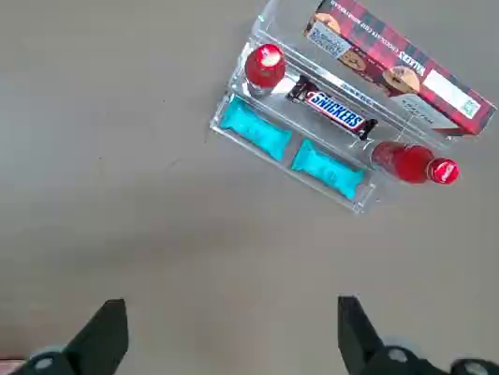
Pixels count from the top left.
(1) Robot, how far up or down in your own frame do you need to shift to line up with the red snack box at (365, 44)?
(a) 0.168 metres up
(b) 0.168 metres down
Solution: a
(2) Robot, how far up or down in your own frame do you need to shift to line up with the bottle at (414, 164)?
(a) 0.031 metres up
(b) 0.031 metres down
Solution: a
(3) With 0.6 metres more along my pointing direction, would I still be short of the bottle at (414, 164)?
(a) Yes
(b) No
Solution: b
(4) Ignoring left-right and up-down, how far ahead of the fingers along the tool axis is the red snack box at (365, 44)?
(a) 0.543 metres
(b) 2.232 metres
(c) 0.268 metres
(d) 1.101 metres
Solution: c
(5) Tell me whether the bottle at (414, 164) is left or right of the end effector.
(a) right
(b) left
Solution: a
(6) Which side would I find the red snack box at (365, 44) on relative to my fingers, left or right?
(a) left
(b) right
Solution: b
